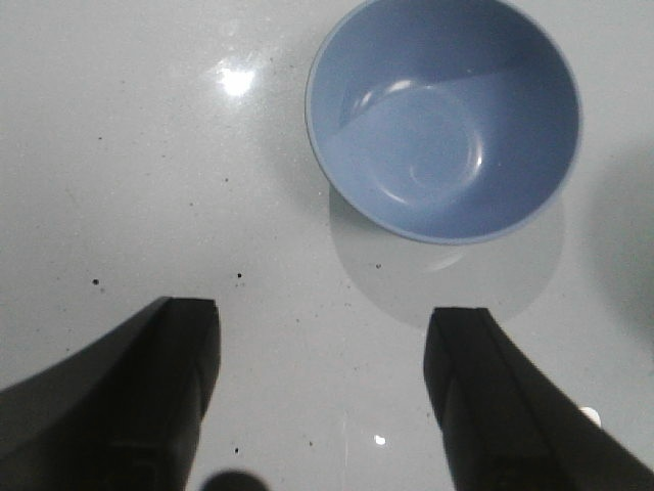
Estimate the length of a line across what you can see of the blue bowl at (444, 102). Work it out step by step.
True size ≈ 13.2 cm
Opposite edges: (307, 122), (578, 122)
Size in the image = 578 − 307 = 271 px
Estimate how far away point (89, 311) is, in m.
0.27
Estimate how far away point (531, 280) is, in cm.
28.2
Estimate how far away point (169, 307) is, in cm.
10.9
